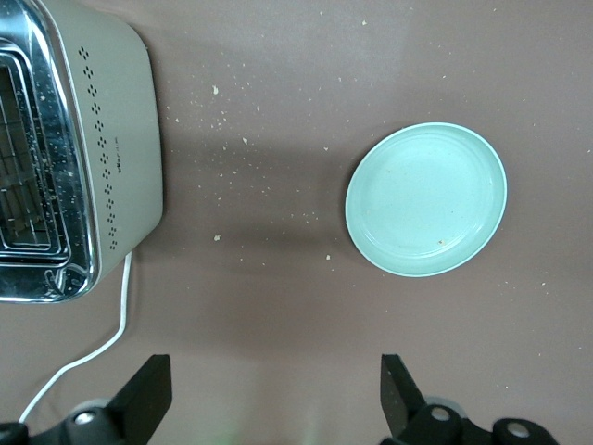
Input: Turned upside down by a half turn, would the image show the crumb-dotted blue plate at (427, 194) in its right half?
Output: no
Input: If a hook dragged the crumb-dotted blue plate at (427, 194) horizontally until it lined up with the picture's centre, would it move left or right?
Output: left
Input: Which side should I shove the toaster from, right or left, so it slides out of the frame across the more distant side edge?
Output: left
